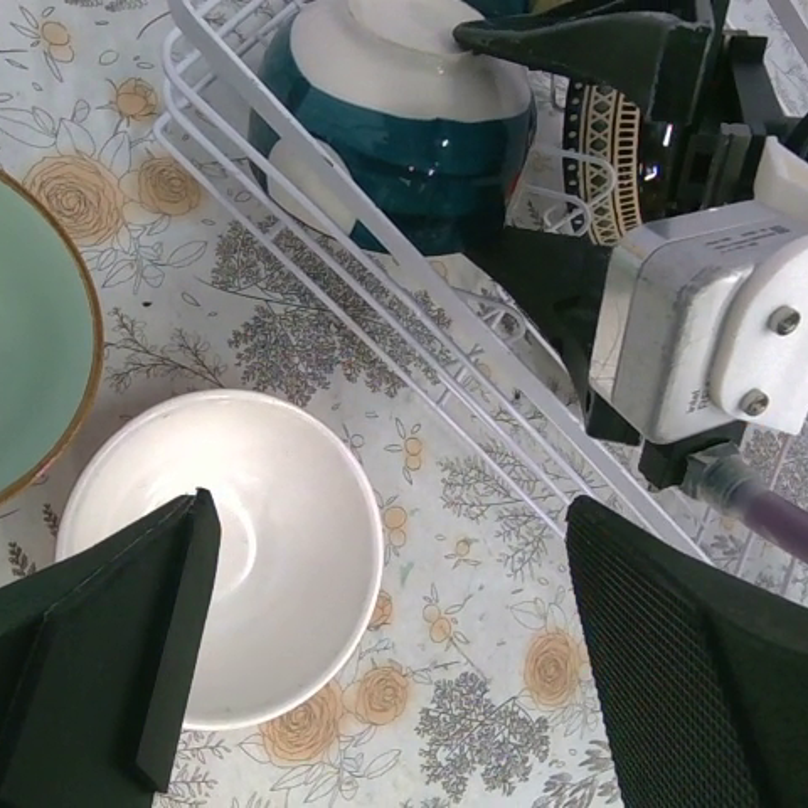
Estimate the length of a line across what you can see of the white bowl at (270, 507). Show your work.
Real size ≈ 11.7 cm
Opposite edges: (139, 416), (332, 677)
Apparent size = √((332 - 139)² + (677 - 416)²) = 325 px
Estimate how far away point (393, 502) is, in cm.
35.3
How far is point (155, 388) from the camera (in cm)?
30.1
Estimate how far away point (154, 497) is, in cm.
28.6
